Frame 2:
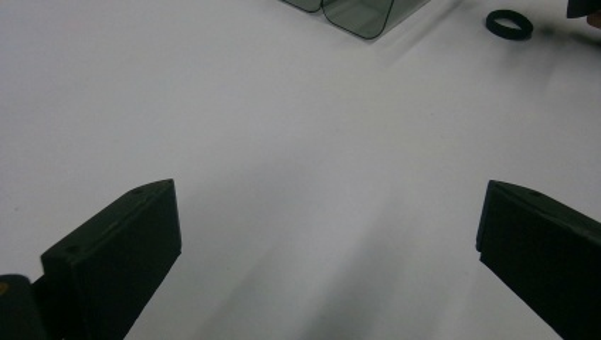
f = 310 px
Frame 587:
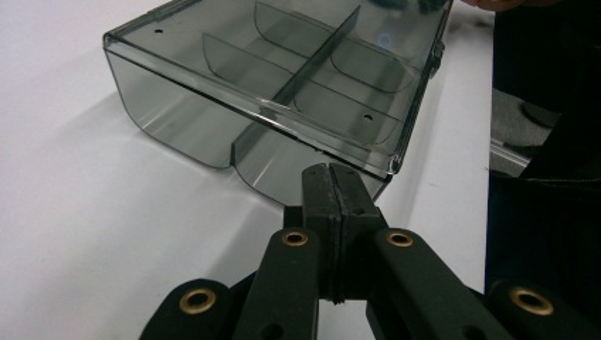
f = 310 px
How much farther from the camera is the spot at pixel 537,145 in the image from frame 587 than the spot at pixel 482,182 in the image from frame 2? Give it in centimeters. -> 123 cm.
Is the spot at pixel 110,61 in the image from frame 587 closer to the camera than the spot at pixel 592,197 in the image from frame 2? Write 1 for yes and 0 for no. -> 1
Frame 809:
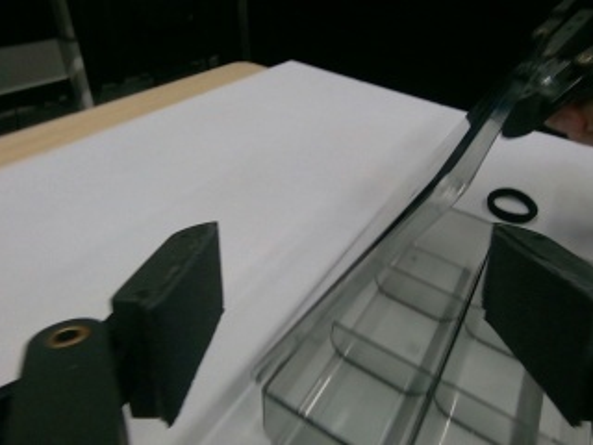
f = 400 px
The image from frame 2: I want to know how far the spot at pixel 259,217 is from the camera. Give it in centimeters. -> 15 cm.
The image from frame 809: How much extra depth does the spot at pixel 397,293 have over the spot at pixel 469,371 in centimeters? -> 4 cm.
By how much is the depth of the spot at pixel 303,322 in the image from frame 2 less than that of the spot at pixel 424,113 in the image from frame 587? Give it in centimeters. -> 9 cm.
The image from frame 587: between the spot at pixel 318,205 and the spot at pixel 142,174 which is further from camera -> The spot at pixel 142,174.
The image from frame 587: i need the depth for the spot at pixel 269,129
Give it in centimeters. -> 11 cm.
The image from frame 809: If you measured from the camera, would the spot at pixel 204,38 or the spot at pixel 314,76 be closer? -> The spot at pixel 314,76.
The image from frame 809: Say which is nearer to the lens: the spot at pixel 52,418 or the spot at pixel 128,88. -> The spot at pixel 52,418.
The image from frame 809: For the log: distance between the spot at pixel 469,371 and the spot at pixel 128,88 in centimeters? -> 227 cm.
